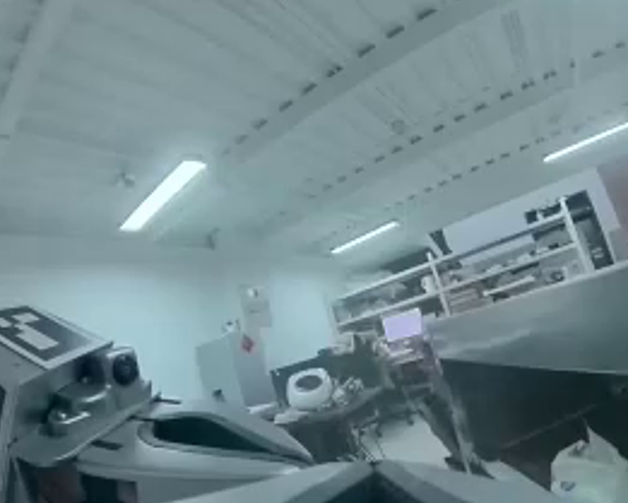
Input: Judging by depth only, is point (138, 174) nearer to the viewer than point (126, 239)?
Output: yes
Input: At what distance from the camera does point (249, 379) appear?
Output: 346 centimetres
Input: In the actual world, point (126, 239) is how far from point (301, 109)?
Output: 238 centimetres
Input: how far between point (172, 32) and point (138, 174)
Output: 141 centimetres
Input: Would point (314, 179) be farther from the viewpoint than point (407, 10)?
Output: yes
